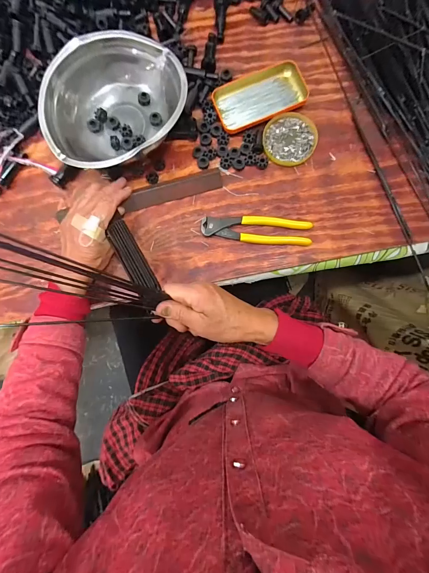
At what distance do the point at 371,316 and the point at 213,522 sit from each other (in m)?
0.753

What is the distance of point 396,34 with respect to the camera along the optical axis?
0.451 metres

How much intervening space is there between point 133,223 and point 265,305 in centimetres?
29.6

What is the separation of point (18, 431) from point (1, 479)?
53mm

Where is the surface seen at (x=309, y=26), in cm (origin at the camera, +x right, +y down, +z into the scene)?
(16.2, -44.0, 49.0)

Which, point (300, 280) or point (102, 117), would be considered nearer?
point (102, 117)

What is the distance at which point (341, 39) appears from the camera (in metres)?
0.479

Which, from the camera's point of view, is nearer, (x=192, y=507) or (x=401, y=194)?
(x=192, y=507)

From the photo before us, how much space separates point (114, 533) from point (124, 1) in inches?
28.12

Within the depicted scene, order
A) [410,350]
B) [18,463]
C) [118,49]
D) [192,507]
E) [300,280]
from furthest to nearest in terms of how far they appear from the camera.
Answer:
1. [300,280]
2. [410,350]
3. [118,49]
4. [18,463]
5. [192,507]

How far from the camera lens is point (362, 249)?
44.2 centimetres

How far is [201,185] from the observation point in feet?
1.515

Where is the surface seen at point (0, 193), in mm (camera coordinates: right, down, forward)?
(-357, -155, 484)

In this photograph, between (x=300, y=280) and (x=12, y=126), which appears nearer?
(x=12, y=126)

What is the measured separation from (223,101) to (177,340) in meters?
0.478

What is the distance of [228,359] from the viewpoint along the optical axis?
1.743 feet

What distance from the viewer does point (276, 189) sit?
45.9 centimetres

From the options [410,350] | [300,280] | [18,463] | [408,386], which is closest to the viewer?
[18,463]

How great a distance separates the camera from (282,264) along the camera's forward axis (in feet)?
1.454

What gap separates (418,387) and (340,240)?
0.222 metres

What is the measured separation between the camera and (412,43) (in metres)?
0.444

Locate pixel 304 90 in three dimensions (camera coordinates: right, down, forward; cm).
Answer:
(14.5, -31.7, 46.8)

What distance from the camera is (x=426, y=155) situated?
0.448m
